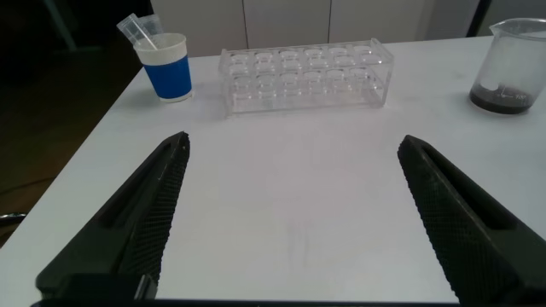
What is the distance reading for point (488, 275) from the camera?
0.068 meters

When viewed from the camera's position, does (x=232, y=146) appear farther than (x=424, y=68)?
No

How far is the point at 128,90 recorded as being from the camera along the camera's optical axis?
50.2 centimetres

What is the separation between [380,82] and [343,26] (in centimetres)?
101.8

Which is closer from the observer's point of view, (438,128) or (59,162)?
(438,128)

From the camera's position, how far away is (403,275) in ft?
0.721

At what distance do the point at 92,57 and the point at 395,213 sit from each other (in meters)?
3.254

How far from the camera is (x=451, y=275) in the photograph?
8.1 cm

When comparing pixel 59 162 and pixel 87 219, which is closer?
pixel 87 219

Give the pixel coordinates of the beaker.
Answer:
[511,77]

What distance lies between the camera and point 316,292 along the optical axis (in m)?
0.215

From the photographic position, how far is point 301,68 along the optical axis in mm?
388

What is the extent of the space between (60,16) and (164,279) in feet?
11.672

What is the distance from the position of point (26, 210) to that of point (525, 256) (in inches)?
69.56

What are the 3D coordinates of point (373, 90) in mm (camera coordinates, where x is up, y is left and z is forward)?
(90, -154, 403)

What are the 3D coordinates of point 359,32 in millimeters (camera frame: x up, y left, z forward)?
(536, -409, 1229)

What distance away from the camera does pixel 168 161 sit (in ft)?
0.312

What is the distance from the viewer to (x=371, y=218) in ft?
0.863
